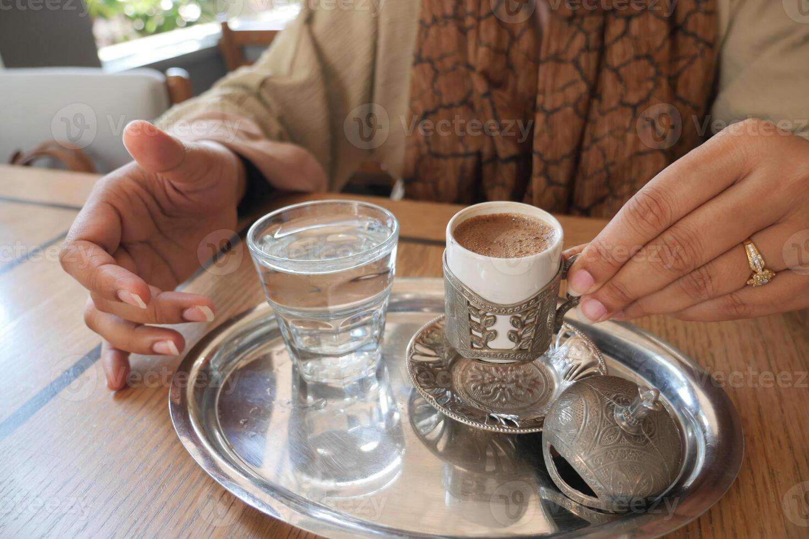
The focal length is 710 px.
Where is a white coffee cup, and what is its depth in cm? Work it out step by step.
Position in the image: (504, 270)
Opposite edges: (501, 202), (509, 347)
Size in the image = sqrt((509 - 501)^2 + (347 - 202)^2) = 145 px
Real size: about 6.7 cm
Distance = focal length * real size / size in the image = 710 * 6.7 / 145 = 32.8 cm
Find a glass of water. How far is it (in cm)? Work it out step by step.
Position in the image: (328, 282)
Opposite edges: (317, 202), (342, 383)
Size in the image = sqrt((342 - 317)^2 + (383 - 202)^2) = 183 px
Real size: about 10.2 cm
Distance = focal length * real size / size in the image = 710 * 10.2 / 183 = 39.6 cm
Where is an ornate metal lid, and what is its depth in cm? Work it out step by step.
Position in the image: (612, 444)
Opposite edges: (550, 410), (674, 479)
Size in the image = sqrt((674 - 550)^2 + (479 - 410)^2) = 142 px
Real size: about 6.1 cm
Distance = focal length * real size / size in the image = 710 * 6.1 / 142 = 30.5 cm
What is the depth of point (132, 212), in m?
0.437
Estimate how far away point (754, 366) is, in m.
0.388
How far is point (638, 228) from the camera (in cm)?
34.6
